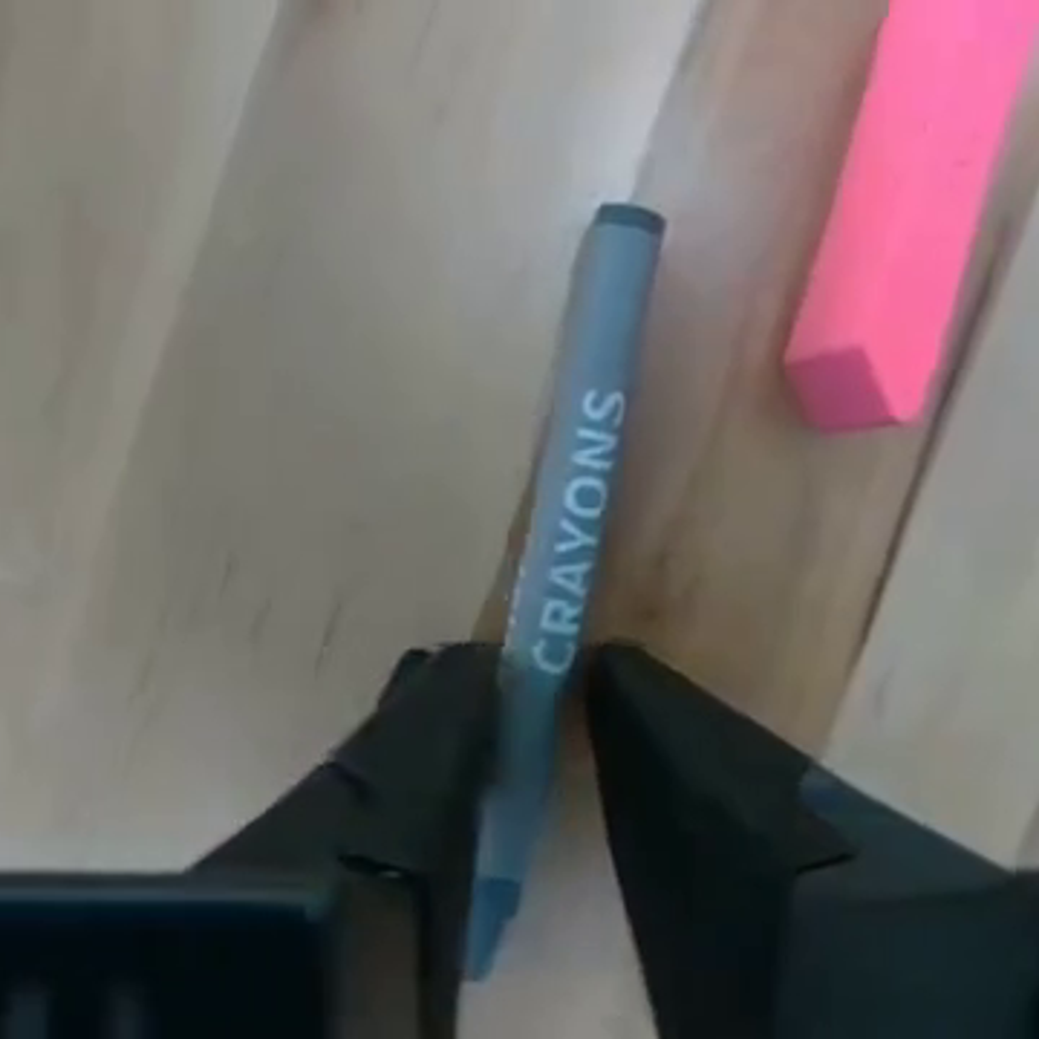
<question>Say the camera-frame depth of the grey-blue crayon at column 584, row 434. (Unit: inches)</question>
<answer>3.5 in</answer>
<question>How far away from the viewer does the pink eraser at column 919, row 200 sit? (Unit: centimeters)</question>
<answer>8.5 cm</answer>
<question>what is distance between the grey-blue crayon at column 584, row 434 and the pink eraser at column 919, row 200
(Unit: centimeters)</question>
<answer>3.7 cm</answer>
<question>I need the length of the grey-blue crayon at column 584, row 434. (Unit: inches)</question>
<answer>3.1 in</answer>
